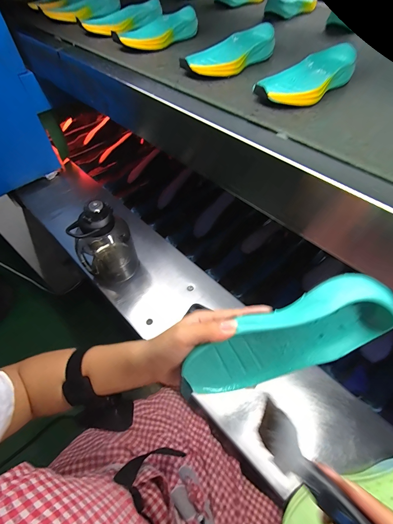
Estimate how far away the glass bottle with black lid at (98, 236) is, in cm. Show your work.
Endpoints: (86, 203), (123, 282)
Physical span ≈ 21.5 cm
Span in the image = √((123 − 86)² + (282 − 203)²) = 87 px
Focal length ≈ 260 px
Depth = focal length × physical span ÷ span in the image = 260 × 21.5 ÷ 87 = 64.3 cm
